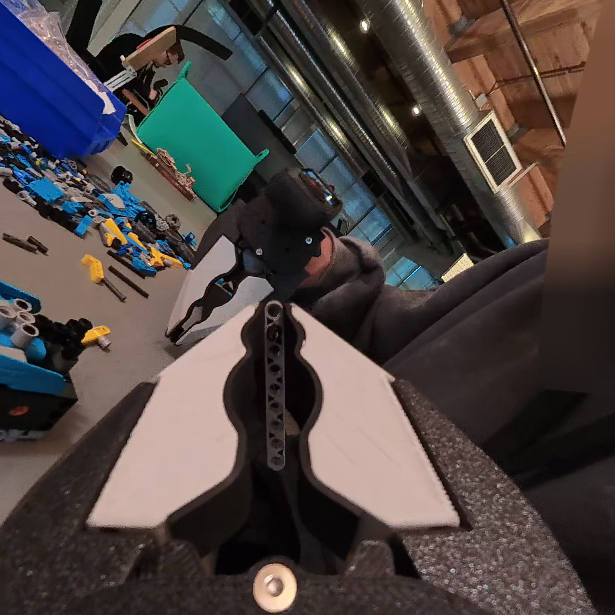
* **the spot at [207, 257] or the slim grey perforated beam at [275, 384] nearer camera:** The slim grey perforated beam at [275, 384].
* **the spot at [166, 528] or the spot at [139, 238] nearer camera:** The spot at [166, 528].
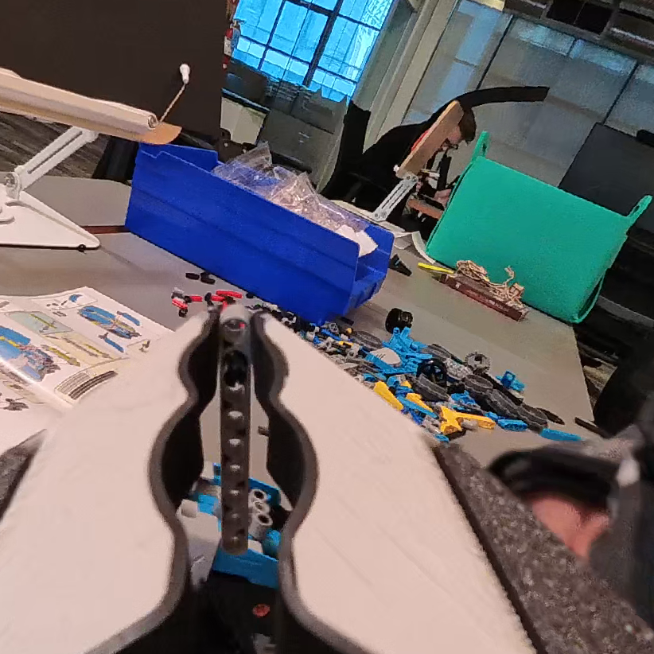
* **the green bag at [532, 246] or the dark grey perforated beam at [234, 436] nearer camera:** The dark grey perforated beam.
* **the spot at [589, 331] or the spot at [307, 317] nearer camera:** The spot at [307, 317].
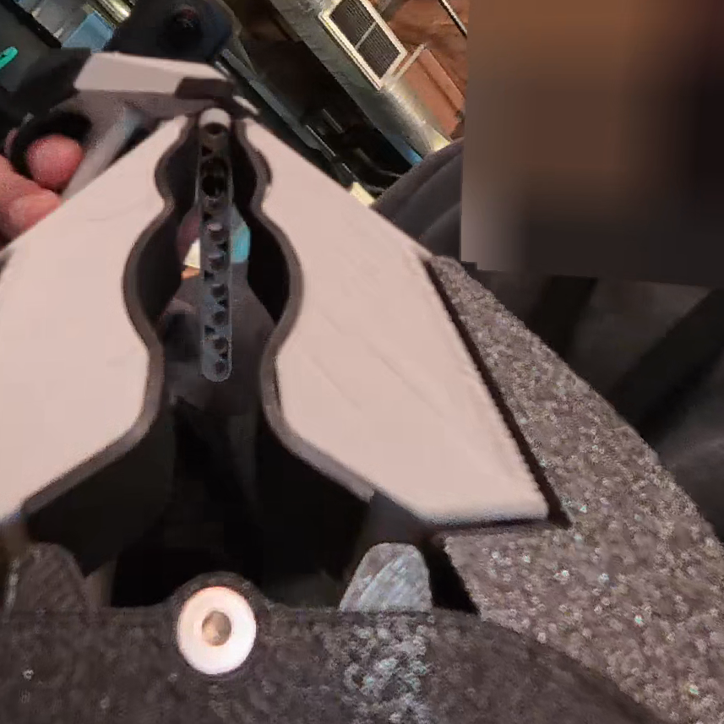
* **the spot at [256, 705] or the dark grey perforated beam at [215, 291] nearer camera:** The spot at [256, 705].
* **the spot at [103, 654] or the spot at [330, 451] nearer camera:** The spot at [103, 654].
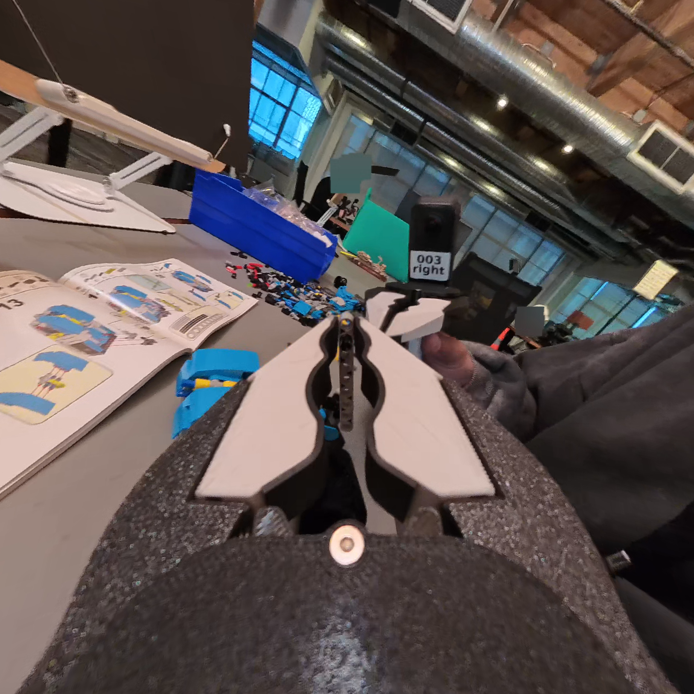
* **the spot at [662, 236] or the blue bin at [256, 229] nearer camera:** The blue bin at [256, 229].
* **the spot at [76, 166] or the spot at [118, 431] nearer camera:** The spot at [118, 431].
